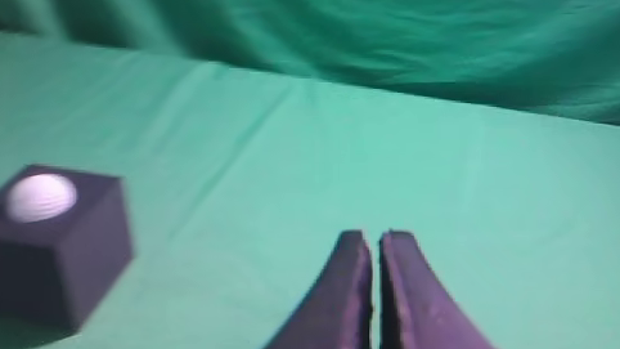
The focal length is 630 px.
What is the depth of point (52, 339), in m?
0.44
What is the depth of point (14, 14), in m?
0.89
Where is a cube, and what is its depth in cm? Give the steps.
Position in the image: (45, 271)
Opposite edges: (33, 322), (59, 167)
Apparent size = sqrt((59 - 33)^2 + (322 - 167)^2) = 157 px
Actual size: about 11.0 cm
Depth = focal length * actual size / apparent size = 630 * 11.0 / 157 = 44.1 cm
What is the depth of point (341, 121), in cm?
71.1
